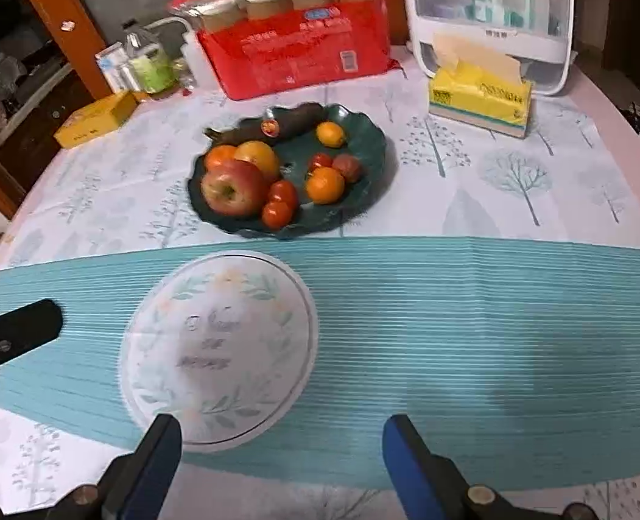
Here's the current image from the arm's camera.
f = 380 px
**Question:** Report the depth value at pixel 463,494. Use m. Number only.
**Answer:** 0.071

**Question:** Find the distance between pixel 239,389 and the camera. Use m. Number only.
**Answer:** 0.291

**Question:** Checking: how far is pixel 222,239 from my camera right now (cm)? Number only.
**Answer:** 39.7

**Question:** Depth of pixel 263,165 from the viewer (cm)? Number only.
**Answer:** 40.0

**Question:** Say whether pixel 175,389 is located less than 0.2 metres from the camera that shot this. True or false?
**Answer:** false

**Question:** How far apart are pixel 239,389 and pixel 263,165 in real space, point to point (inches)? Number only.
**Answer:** 9.4

